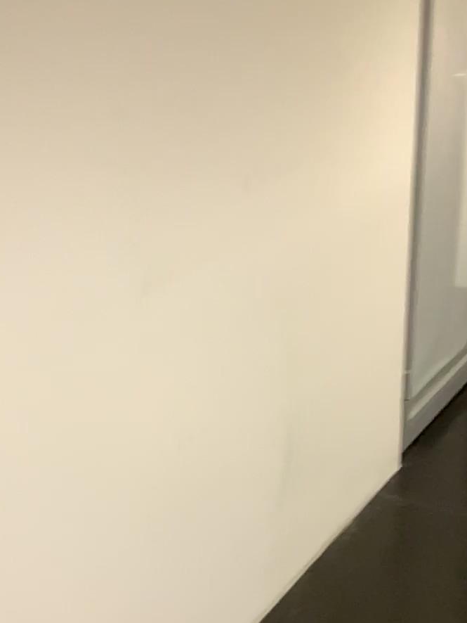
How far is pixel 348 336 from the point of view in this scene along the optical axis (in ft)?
9.83

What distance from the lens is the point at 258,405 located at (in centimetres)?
255

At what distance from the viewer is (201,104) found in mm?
2132

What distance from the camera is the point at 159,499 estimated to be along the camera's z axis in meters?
2.19

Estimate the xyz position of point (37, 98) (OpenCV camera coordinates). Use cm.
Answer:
(-29, -32, 169)

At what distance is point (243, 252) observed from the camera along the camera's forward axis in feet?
7.80

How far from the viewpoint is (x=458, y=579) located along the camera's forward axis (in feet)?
9.35

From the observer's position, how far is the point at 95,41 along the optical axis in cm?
180

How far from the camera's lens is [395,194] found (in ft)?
10.4

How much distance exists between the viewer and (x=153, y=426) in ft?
7.00

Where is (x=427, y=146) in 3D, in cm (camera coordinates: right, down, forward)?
(59, -50, 353)

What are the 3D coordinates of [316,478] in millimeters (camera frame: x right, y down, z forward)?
(219, 439, 2943)
